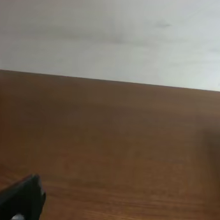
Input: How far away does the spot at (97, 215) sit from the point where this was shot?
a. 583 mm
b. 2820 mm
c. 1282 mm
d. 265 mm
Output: d
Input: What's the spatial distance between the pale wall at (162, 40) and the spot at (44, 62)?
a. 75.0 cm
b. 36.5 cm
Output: b
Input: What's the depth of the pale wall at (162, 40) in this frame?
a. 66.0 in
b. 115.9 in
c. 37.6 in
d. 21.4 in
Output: d
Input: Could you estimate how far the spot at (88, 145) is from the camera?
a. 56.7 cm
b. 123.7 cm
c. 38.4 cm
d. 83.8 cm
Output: c
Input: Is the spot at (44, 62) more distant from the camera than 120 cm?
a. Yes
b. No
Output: b
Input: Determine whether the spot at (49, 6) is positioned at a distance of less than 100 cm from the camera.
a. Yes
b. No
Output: a
